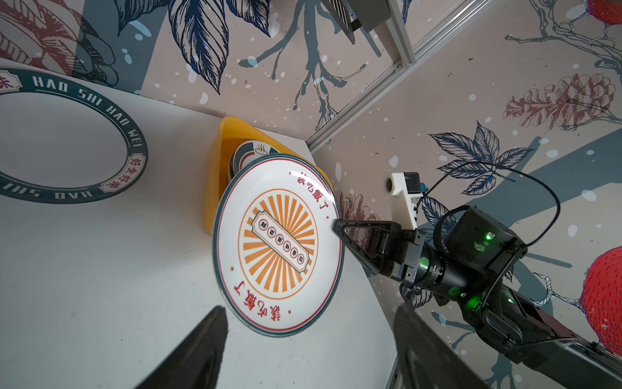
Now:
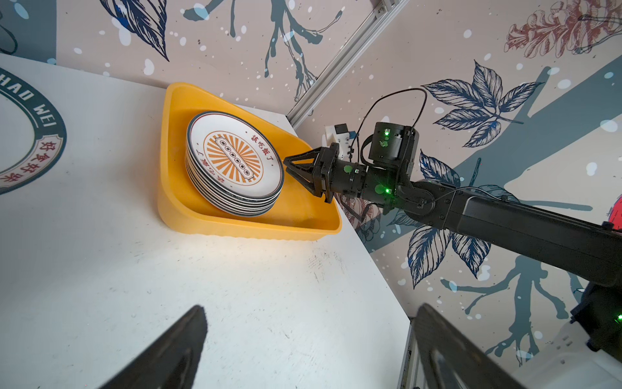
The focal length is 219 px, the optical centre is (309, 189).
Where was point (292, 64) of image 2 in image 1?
[318, 101]
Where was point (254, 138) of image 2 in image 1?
hidden
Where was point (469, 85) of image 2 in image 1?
[471, 140]
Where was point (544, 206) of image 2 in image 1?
[529, 258]
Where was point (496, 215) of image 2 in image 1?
moved
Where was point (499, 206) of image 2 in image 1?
moved
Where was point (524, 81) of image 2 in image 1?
[518, 145]
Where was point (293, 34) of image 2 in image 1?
[322, 79]
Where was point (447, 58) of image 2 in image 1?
[454, 114]
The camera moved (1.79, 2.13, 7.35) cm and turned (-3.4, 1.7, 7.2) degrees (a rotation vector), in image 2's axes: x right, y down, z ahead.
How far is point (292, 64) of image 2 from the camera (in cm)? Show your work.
Same point in image 1: (318, 101)
Lens distortion: small, but non-square pixels can throw off triangulation
Depth by eye ≈ 59.5 cm
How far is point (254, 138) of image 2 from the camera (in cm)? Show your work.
Same point in image 1: hidden, so can't triangulate
Depth by eye ≈ 44.8 cm
